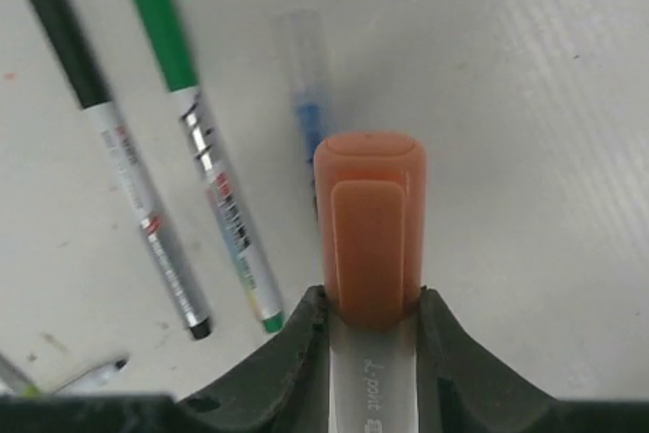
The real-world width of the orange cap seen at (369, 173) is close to 2.2 cm.
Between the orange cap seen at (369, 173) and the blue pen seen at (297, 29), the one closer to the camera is the orange cap.
